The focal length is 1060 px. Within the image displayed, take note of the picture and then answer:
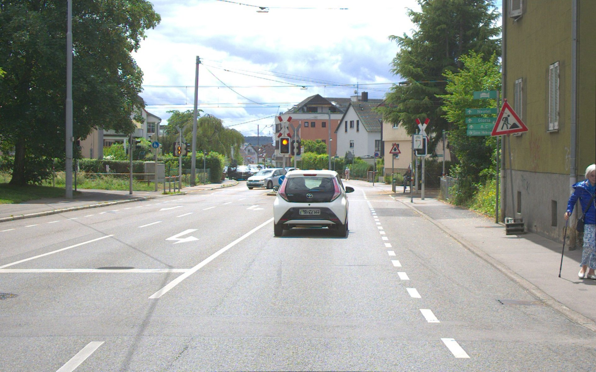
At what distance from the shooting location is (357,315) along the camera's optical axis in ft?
36.4

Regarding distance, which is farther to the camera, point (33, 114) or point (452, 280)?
point (33, 114)

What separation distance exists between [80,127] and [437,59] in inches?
1172

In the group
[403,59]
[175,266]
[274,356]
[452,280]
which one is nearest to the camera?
[274,356]

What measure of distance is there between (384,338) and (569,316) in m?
2.70

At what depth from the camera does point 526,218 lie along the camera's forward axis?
78.6 ft

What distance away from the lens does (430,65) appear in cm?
6839

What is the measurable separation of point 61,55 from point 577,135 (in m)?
31.4

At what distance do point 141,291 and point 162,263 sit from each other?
153 inches

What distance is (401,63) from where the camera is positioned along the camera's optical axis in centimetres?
6686

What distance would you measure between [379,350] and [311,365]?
95 cm

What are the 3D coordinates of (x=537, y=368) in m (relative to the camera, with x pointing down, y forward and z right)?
(1.44, 8.28, 1.88)

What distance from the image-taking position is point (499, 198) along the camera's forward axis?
3300 centimetres

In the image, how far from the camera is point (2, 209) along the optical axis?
117 ft

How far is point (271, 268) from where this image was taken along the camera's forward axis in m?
16.0

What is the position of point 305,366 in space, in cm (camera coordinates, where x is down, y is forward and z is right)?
(141, 820, 8)

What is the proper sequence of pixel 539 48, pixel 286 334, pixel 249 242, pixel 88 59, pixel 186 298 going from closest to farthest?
pixel 286 334
pixel 186 298
pixel 249 242
pixel 539 48
pixel 88 59

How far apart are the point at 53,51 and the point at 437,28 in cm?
2927

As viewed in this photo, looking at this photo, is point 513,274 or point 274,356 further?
point 513,274

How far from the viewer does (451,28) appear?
6768 cm

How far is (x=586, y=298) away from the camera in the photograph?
12.8m

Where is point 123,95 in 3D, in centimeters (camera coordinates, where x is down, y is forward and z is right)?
(-397, 4869, -788)
